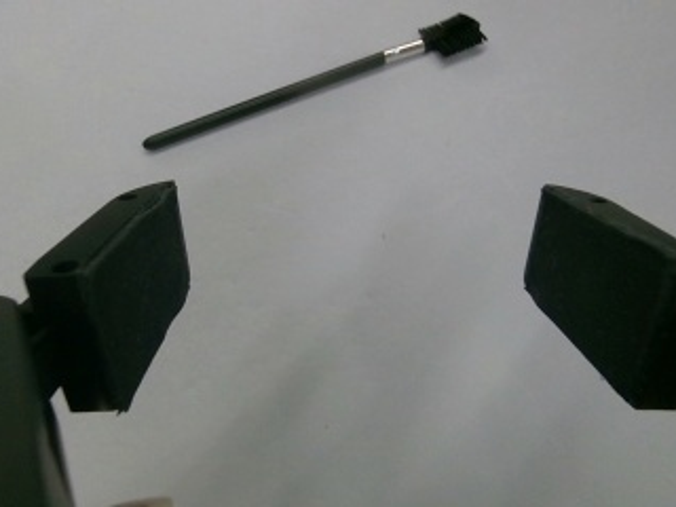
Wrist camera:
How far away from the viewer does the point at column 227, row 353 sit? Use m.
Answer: 0.159 meters
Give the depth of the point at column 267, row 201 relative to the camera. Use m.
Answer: 0.184 meters
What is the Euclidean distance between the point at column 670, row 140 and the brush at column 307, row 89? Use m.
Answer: 0.154 meters
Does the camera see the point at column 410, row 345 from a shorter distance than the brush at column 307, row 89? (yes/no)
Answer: yes
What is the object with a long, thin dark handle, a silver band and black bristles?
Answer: A small black brush
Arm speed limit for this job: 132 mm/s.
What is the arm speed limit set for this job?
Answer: The arm speed limit is 132 mm/s.
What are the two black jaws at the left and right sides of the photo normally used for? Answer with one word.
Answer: Gripping
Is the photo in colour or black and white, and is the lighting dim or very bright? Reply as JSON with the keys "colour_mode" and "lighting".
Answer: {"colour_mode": "colour", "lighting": "dim"}
